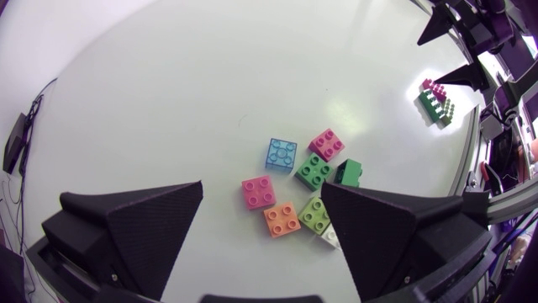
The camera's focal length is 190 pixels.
Checking: how far is the orange brick near (281, 215) from my camera right now? No need to be exact.
7 inches, roughly.
Quick one: is the blue brick near (279, 161) under 0.5 inches wide?
no
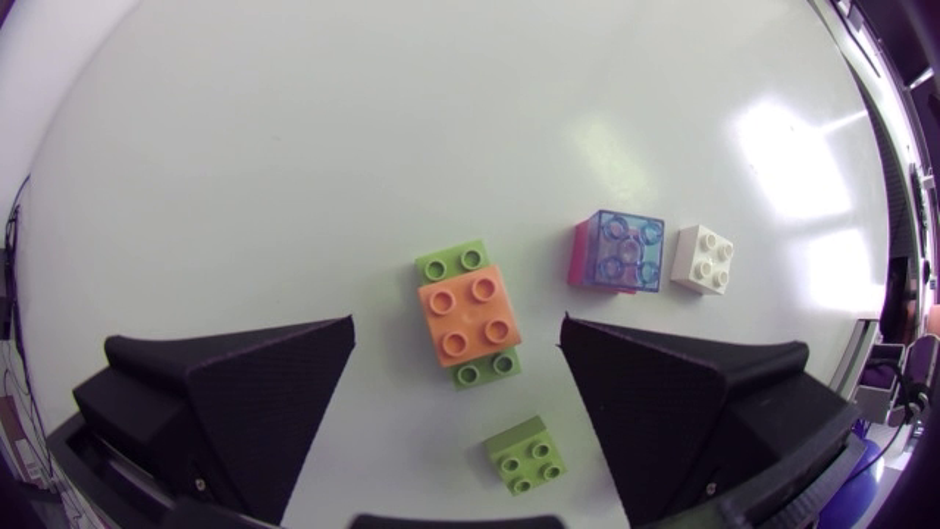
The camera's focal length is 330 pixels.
Checking: how far is the small white brick near (707, 250) from my camera right now? No need to be exact.
6 inches, roughly.
Quick one: is the square orange brick near (464, 301) under 2 inches wide?
yes
